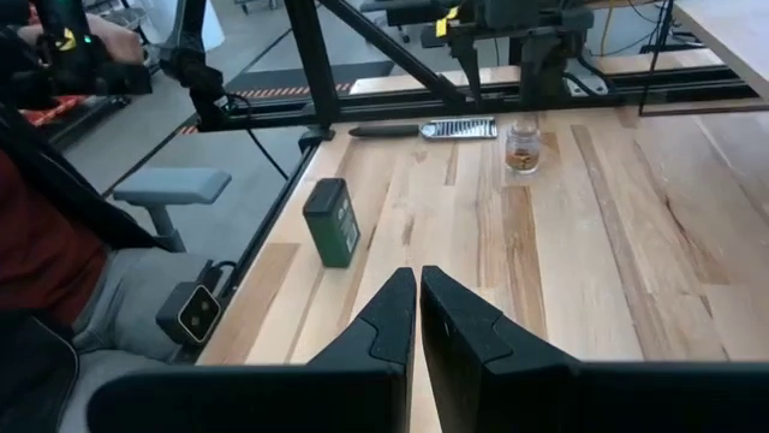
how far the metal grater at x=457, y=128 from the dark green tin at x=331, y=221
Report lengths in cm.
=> Estimated: 31.3 centimetres.
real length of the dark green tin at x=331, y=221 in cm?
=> Approximately 9.7 centimetres.
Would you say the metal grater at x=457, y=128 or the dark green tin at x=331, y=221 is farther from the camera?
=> The metal grater is further.
